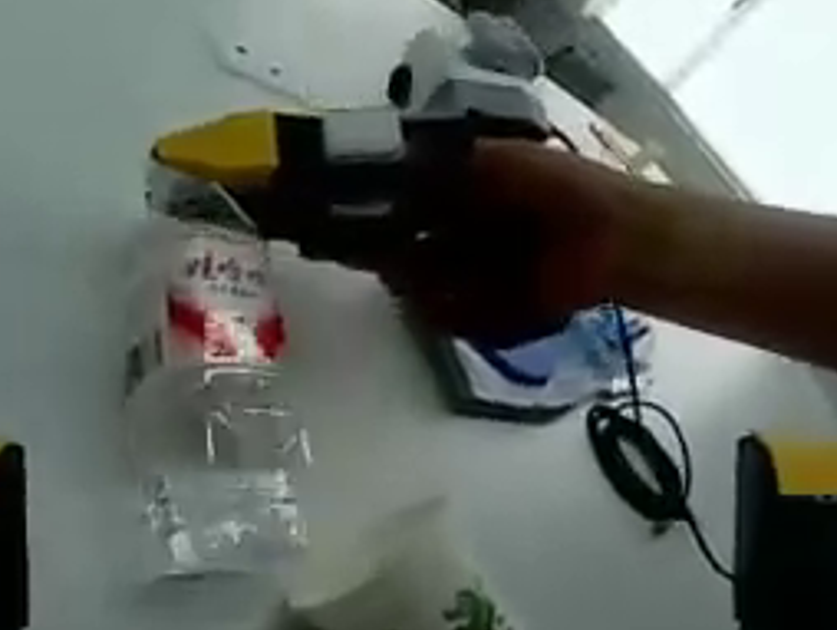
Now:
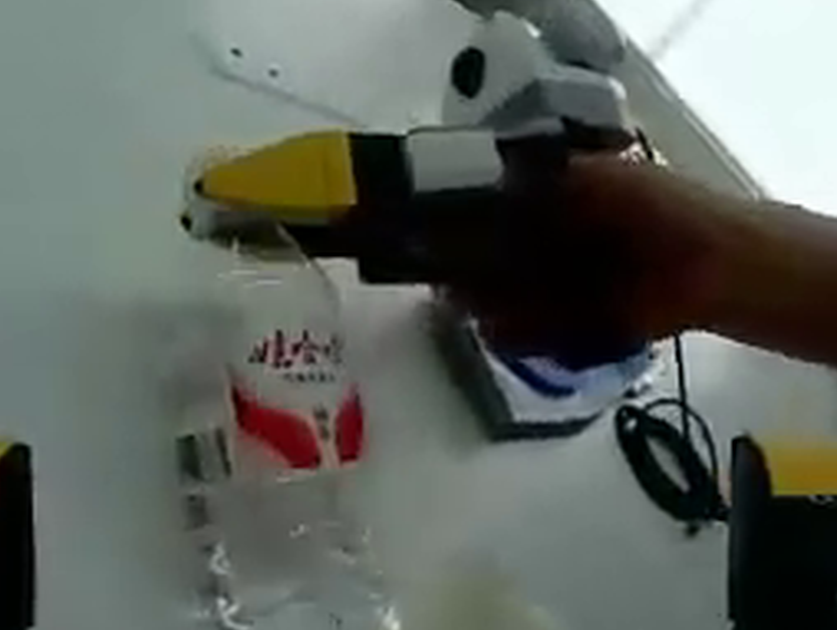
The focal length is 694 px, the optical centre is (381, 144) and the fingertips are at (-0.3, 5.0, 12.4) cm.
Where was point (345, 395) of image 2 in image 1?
[266, 310]
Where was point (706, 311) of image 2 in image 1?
[610, 282]
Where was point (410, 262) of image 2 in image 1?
[333, 224]
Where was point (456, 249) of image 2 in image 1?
[369, 212]
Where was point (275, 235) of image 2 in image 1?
[228, 209]
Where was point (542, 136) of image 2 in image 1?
[446, 121]
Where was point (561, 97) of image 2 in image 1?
[469, 93]
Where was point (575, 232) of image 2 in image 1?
[486, 209]
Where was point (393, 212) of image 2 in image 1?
[310, 175]
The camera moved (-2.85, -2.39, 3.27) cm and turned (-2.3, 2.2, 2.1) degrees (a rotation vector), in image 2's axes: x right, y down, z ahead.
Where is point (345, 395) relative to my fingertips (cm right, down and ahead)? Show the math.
In image 1: (266, 310)
Lens distortion: small
Without the rotation = (266, 310) rotated by (2.3, -2.2, -2.1) degrees = (245, 286)
Disparity in y = 286 - 395 = -109 px
Pixels from centre = 286 - 144 = 142 px
Depth = (focal length * move down - pixels from centre * move ahead) / disparity = (694 * (-2.39) - 142 * 3.27) / (-109) = (-1658.66 - 464.34) / (-109) = -2123 / (-109) = 19.5 cm
Right of the camera ~ -1.0 cm
Down from the camera ~ 7.3 cm
Offset = (right, down, depth) - fingertips = (-1.0, 7.3, 19.5) - (-0.3, 5.0, 12.4) = (-0.7, 2.3, 7.1) cm
Would the fingertips close on that exact spot? no
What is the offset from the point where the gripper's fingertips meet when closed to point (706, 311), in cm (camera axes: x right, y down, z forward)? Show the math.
In image 1: (610, 282)
Lens distortion: too large to triangulate
Depth ~ 25.5 cm
Right of the camera ~ 13.3 cm
Down from the camera ~ 6.8 cm
Offset = (right, down, depth) - fingertips = (13.3, 6.8, 25.5) - (-0.3, 5.0, 12.4) = (13.6, 1.8, 13.1) cm
Would the fingertips close on that exact spot? no
